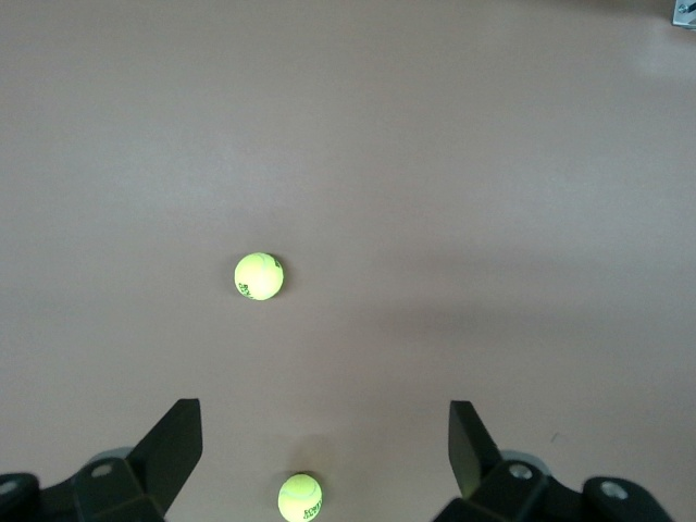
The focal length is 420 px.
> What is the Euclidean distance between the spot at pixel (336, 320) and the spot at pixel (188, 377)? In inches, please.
9.9 inches
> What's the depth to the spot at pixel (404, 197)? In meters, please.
0.639 meters
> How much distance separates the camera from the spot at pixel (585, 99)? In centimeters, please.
62.9 centimeters
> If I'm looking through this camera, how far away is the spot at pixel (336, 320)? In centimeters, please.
65.9 centimeters
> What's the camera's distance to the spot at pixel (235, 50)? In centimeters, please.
60.7 centimeters
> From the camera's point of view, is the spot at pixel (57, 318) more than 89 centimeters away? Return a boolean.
False
